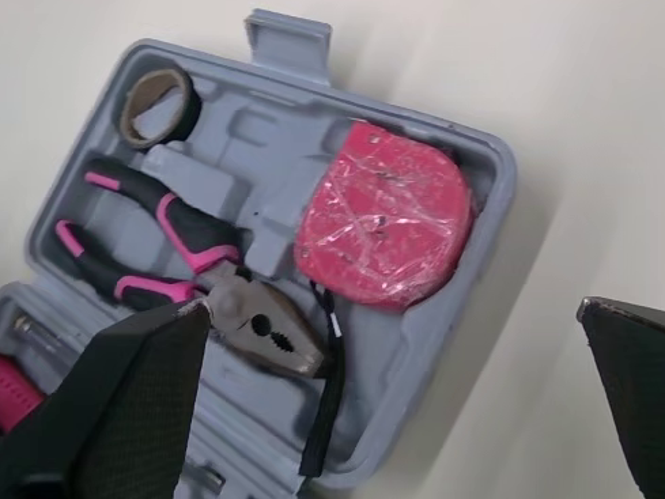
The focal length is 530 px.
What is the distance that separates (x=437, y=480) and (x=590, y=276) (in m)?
0.076

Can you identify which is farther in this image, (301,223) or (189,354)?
(301,223)

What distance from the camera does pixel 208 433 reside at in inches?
7.19

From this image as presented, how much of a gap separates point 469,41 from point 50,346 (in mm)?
221

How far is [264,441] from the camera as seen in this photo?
0.172 m

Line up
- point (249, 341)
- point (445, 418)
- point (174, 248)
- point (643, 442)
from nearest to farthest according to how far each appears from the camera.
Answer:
point (643, 442), point (445, 418), point (249, 341), point (174, 248)

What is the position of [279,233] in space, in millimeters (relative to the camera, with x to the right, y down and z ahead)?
(-19, -6, 198)

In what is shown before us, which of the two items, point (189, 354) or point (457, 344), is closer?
point (189, 354)

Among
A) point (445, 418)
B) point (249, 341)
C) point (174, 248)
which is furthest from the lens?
point (174, 248)

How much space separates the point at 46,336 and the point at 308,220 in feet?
0.483

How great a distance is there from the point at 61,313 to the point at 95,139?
8.1 cm

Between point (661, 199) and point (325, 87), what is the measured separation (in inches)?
4.68

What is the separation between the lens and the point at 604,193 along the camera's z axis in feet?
0.505

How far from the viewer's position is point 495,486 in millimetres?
147

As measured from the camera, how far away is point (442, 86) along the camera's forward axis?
0.191 m

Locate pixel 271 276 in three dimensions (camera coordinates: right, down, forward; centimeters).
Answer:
(-2.2, 1.0, 19.3)

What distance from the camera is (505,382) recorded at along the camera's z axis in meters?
0.153

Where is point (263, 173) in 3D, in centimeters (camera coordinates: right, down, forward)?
(-2.7, -3.0, 21.2)

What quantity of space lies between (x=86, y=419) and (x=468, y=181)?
0.131 meters

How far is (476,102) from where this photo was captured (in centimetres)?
18.2

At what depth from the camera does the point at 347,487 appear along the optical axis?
157 mm

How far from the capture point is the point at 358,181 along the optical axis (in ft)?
0.582

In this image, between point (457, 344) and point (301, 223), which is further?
point (301, 223)
